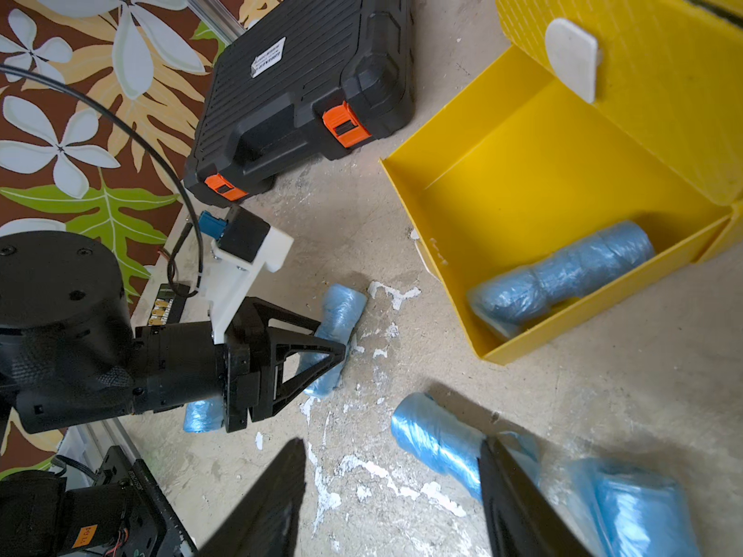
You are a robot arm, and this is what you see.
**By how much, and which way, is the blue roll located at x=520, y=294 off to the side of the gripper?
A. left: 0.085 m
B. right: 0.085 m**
B. right: 0.085 m

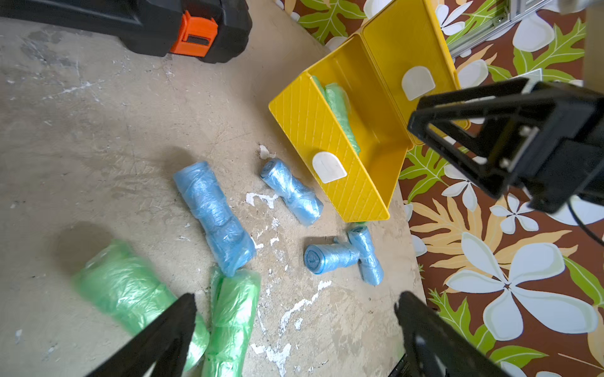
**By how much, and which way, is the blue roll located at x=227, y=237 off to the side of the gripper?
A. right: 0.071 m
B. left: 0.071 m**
B. left: 0.071 m

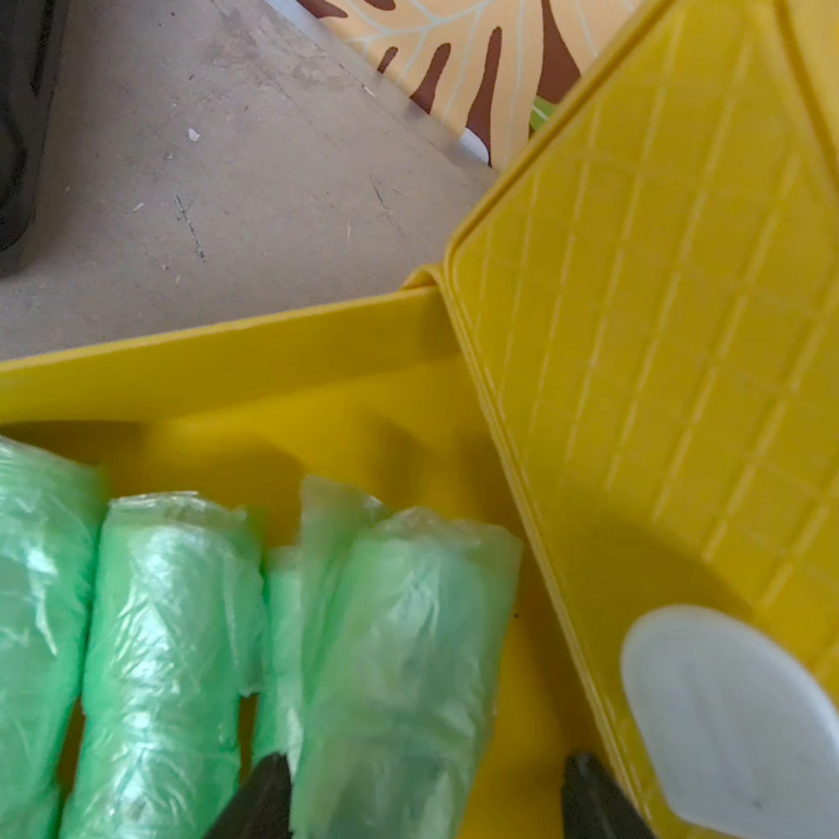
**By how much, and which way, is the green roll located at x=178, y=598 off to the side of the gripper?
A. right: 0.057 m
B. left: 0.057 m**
B. left: 0.057 m

